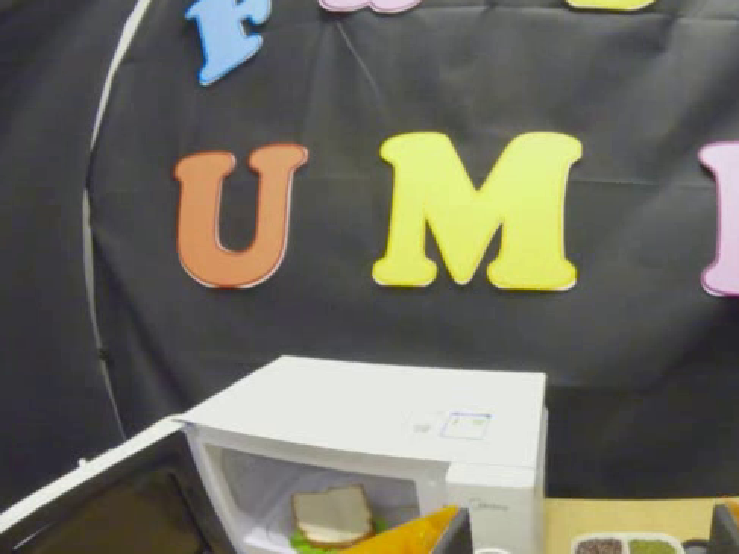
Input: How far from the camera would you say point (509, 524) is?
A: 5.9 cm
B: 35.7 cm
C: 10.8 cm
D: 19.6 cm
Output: B
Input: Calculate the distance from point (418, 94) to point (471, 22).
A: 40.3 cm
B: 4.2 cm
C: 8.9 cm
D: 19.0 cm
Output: D
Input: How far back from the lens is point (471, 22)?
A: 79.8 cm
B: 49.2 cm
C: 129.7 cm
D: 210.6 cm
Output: A
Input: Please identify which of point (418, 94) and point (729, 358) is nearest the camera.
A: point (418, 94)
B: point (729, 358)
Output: B
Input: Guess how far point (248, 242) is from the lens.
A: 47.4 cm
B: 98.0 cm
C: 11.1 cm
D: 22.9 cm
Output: B
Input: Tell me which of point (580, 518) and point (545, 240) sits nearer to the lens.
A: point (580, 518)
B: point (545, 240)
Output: A
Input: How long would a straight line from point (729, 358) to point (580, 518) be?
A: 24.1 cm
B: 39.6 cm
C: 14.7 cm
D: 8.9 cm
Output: B
